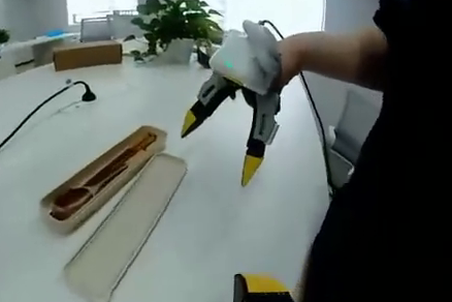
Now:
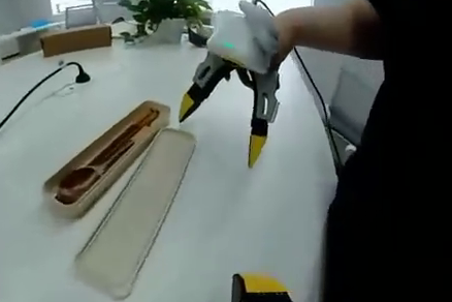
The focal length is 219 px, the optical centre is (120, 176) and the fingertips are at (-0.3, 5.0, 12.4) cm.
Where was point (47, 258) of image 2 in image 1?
[39, 266]
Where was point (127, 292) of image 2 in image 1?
[106, 301]
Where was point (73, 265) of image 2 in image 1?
[62, 275]
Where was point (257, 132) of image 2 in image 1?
[253, 153]
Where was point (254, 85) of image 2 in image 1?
[255, 105]
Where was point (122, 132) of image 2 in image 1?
[118, 155]
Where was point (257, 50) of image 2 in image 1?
[257, 70]
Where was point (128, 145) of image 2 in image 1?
[122, 168]
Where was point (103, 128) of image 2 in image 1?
[104, 149]
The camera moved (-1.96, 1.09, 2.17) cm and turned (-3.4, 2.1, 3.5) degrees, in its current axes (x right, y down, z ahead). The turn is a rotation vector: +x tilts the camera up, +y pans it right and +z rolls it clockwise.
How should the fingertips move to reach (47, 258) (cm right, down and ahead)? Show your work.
Match in image 1: (39, 266)
Lens distortion: too large to triangulate
Depth by eye ≈ 19.2 cm
Right of the camera ≈ -7.0 cm
Down from the camera ≈ 7.8 cm
Offset = (right, down, depth) - fingertips = (-7.0, 7.8, 19.2) - (-0.3, 5.0, 12.4) = (-6.7, 2.8, 6.8) cm
Would closing now pinch that exact spot? no
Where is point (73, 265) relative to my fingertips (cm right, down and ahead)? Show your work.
Match in image 1: (62, 275)
Lens distortion: too large to triangulate
Depth by eye ≈ 18.7 cm
Right of the camera ≈ -4.3 cm
Down from the camera ≈ 8.2 cm
Offset = (right, down, depth) - fingertips = (-4.3, 8.2, 18.7) - (-0.3, 5.0, 12.4) = (-4.0, 3.2, 6.3) cm
Would closing now pinch that exact spot? no
